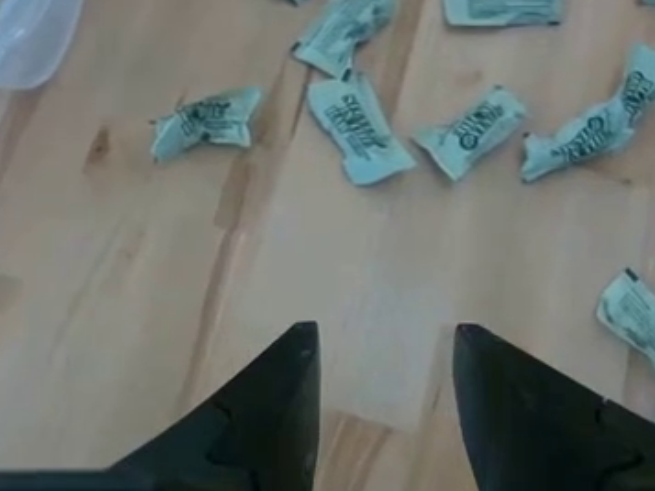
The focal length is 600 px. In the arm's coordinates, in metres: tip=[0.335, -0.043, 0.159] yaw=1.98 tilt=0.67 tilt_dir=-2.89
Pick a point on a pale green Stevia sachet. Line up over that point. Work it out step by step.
Pale green Stevia sachet: at (459, 141)
Spot straight below the gripper: (318, 399)
Gap right in the picture ≈ 0.064 m
Gap up in the picture ≈ 0.114 m
Picture right, in the arm's axes = (cos(yaw), sin(yaw)) = (cos(1.98), sin(1.98)) = (-0.398, 0.917)
Picture up, in the arm's axes = (-sin(yaw), cos(yaw)) = (-0.917, -0.398)
Move = gap right * picture right + gap up * picture up = 0.064 * (-0.398, 0.917) + 0.114 * (-0.917, -0.398) = (-0.130, 0.013) m
Goal = tip + move = (0.335, -0.043) + (-0.130, 0.013) = (0.205, -0.030) m
Distance to move = sqrt((-0.130)^2 + 0.013^2) = 0.131 m
Lined up to begin with (within 0.02 m)? 0.131 >= 0.02, so no
